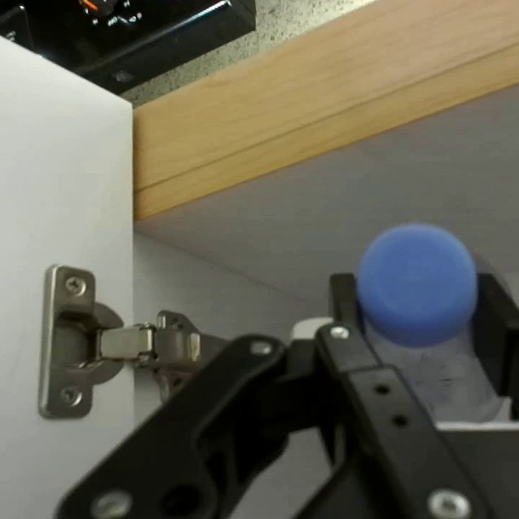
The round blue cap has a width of 0.036 m.
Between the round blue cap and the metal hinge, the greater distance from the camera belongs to the metal hinge.
